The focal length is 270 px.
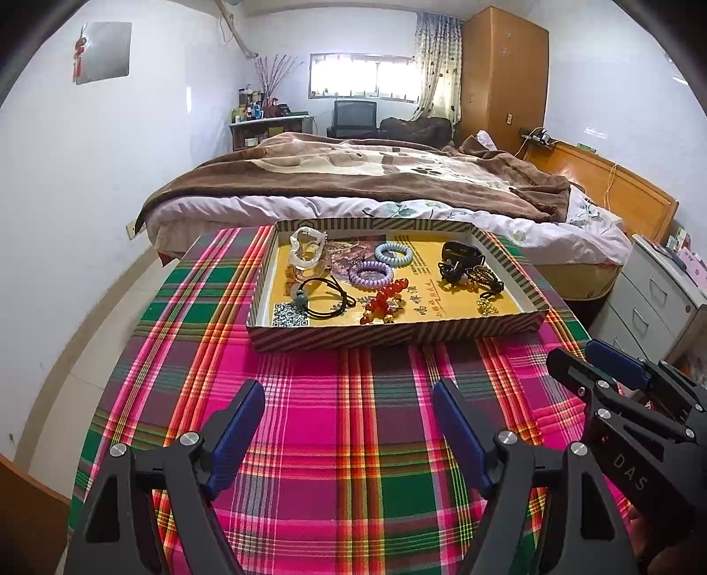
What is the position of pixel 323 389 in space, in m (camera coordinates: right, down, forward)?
(-0.023, 0.066, 0.219)

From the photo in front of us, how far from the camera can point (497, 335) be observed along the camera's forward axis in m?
0.266

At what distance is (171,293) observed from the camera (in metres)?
0.307

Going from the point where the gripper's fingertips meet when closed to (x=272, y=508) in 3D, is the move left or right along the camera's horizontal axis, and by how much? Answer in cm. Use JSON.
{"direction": "left", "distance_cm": 5.1}

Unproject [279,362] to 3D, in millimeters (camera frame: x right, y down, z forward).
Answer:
(-64, 47, 238)

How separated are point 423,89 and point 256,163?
2.212 metres

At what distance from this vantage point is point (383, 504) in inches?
5.79

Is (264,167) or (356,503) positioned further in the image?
(264,167)

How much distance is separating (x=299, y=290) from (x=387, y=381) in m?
0.135

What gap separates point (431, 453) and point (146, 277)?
5.252 feet

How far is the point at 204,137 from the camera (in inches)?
63.65

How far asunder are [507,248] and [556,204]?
33.63 inches

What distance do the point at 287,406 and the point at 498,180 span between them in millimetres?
1538

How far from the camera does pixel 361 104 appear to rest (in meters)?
2.125

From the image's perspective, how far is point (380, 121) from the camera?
2255mm

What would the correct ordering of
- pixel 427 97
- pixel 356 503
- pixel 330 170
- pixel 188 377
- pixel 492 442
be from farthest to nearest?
pixel 427 97, pixel 330 170, pixel 188 377, pixel 356 503, pixel 492 442

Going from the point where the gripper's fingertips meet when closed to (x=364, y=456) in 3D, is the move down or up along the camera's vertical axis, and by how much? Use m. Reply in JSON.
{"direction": "down", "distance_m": 0.070}

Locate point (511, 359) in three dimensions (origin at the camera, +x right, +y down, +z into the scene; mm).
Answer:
(167, 52, 243)

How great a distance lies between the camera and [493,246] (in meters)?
0.362

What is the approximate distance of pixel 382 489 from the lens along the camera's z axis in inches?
6.11

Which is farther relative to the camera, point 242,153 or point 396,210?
point 242,153

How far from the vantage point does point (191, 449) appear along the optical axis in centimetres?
6.5

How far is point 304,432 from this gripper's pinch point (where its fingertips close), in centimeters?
8.8

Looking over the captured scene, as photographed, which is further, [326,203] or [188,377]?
[326,203]

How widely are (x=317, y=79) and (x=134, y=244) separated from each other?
2.360 m

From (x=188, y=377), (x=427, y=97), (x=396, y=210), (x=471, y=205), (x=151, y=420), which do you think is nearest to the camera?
(x=151, y=420)

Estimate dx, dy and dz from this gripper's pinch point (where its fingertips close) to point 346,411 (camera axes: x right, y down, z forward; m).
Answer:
(-0.003, 0.045, 0.073)
